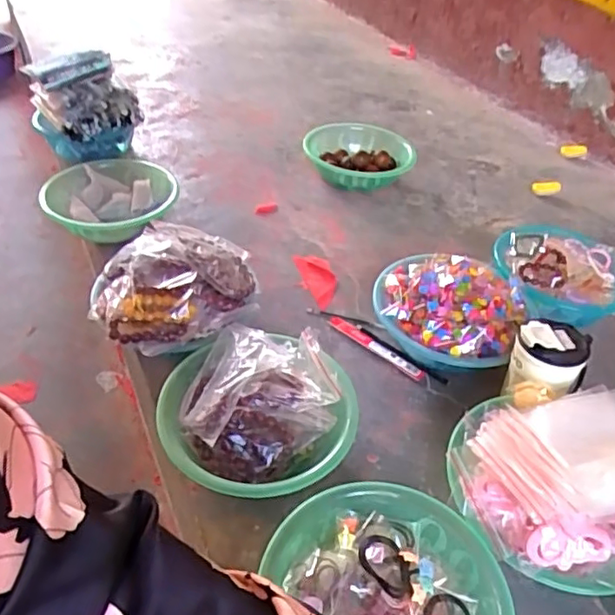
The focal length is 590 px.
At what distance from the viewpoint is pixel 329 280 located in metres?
1.037

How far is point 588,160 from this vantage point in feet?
4.699

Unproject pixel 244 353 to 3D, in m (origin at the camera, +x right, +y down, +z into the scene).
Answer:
(-0.081, 0.059, 0.757)

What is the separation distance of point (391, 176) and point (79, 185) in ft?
2.122

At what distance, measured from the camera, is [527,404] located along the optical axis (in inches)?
27.27

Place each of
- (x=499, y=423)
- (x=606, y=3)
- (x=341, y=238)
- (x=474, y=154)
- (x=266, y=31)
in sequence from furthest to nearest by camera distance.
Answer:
(x=266, y=31) → (x=474, y=154) → (x=606, y=3) → (x=341, y=238) → (x=499, y=423)

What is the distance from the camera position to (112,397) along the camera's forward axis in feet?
3.518

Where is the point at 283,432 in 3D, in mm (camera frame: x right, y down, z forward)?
(-29, 153, 718)

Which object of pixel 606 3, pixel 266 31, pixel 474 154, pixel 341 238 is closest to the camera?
pixel 341 238

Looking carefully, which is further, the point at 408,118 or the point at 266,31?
the point at 266,31

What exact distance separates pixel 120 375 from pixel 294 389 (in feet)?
1.553

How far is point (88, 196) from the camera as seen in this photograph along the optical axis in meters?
1.167

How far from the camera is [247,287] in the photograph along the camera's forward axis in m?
0.889

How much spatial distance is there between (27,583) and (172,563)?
0.250ft

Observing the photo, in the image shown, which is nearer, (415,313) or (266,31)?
(415,313)

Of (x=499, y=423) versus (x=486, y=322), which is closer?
(x=499, y=423)

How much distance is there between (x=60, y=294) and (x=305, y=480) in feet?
2.765

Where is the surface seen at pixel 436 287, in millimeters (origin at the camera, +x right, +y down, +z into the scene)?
(186, -29, 845)

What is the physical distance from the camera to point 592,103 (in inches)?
56.34

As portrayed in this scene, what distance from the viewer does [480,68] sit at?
1.755 meters

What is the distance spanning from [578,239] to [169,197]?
0.766m

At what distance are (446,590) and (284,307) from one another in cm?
51.4

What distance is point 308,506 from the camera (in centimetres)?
62.3
